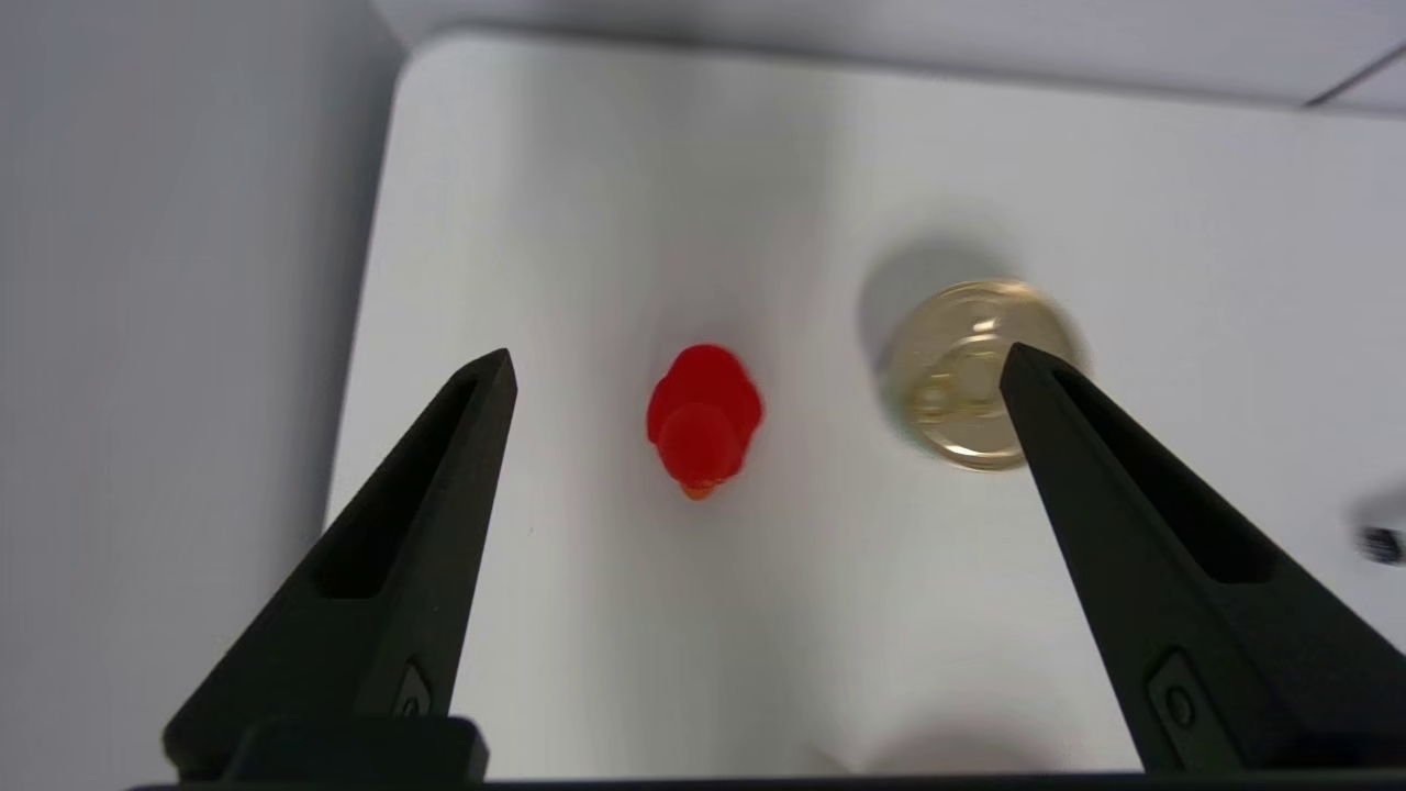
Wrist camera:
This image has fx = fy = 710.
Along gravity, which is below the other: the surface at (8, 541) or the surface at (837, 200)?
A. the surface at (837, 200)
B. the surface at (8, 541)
A.
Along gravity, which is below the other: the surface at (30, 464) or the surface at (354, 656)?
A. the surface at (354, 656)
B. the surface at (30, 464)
B.
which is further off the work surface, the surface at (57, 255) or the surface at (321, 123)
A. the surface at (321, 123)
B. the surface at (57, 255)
B.
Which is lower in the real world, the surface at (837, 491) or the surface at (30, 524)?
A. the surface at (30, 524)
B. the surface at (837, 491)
B.
